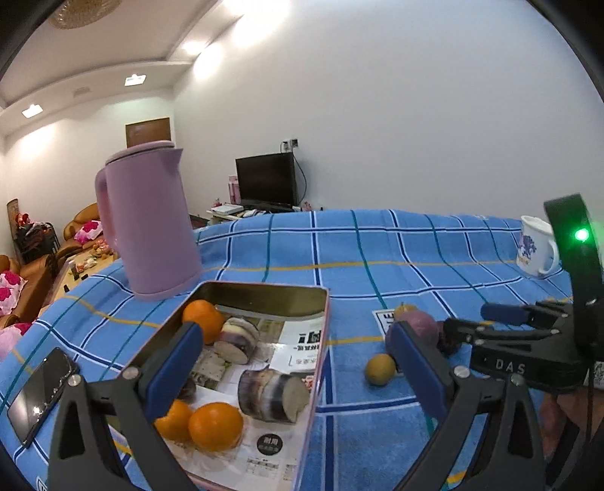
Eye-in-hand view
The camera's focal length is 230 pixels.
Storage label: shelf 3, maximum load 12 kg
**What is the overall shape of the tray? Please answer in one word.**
Rectangular

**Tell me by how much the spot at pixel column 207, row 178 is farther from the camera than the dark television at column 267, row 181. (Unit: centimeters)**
about 104.2 cm

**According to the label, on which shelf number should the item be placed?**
The item should be placed on shelf 3.

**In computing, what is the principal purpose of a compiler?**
Translating source code into machine code

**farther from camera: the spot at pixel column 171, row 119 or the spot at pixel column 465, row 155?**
the spot at pixel column 171, row 119

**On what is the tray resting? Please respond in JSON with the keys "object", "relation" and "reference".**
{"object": "tray", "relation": "on", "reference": "blue checked cloth"}

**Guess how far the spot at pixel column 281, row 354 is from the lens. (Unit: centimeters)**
about 21.2 cm

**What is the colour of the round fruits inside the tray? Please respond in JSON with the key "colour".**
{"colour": "orange"}

